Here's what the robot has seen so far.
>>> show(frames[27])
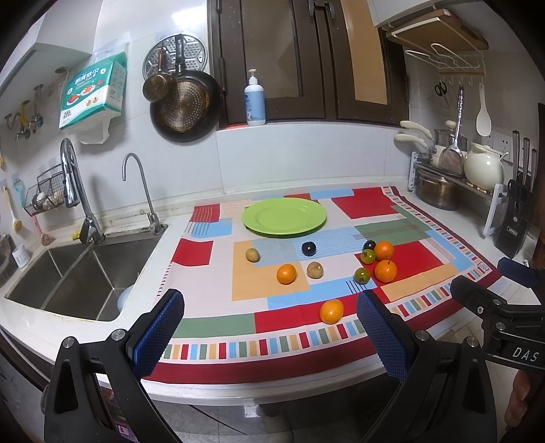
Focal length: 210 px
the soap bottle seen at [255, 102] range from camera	535 mm
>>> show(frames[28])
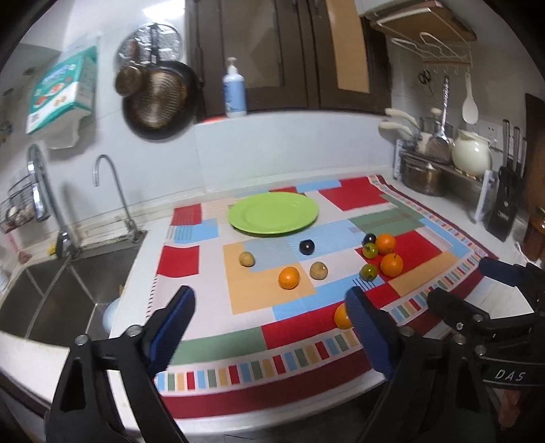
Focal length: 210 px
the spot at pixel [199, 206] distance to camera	578 mm
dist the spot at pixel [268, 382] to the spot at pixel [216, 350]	77 mm
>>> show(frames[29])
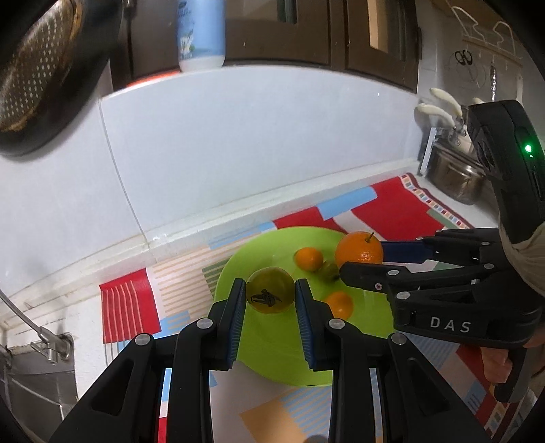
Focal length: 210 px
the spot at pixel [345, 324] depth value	76 mm
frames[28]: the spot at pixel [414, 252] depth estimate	341 mm
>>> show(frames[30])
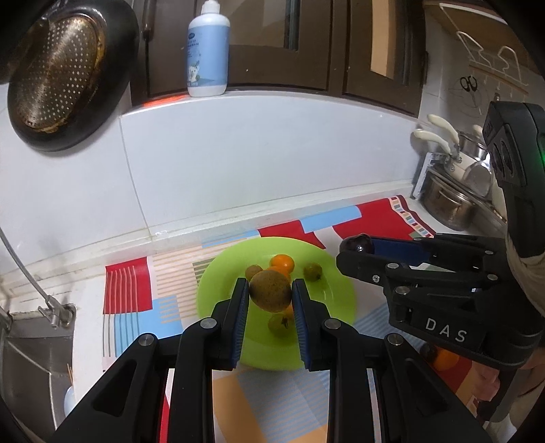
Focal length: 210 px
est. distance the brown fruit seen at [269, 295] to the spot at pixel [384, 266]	68 mm
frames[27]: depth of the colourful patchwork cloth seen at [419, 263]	340 mm
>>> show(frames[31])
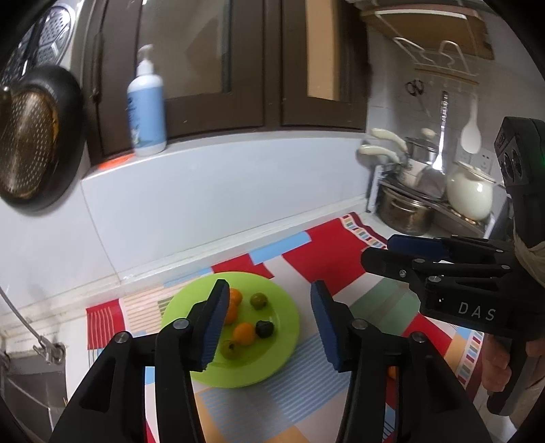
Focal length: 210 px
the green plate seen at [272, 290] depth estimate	354 mm
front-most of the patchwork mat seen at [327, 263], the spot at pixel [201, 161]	the spot at pixel [201, 161]
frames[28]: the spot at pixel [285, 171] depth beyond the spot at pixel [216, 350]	406 mm
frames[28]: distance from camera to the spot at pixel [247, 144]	557 mm
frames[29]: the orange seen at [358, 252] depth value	142 mm
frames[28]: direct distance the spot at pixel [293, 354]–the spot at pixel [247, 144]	530 mm
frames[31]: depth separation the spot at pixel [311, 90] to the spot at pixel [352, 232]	103 mm
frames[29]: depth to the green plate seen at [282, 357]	175 mm
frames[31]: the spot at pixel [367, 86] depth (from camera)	501 mm
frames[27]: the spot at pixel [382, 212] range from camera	550 mm
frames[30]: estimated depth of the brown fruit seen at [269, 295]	111 mm
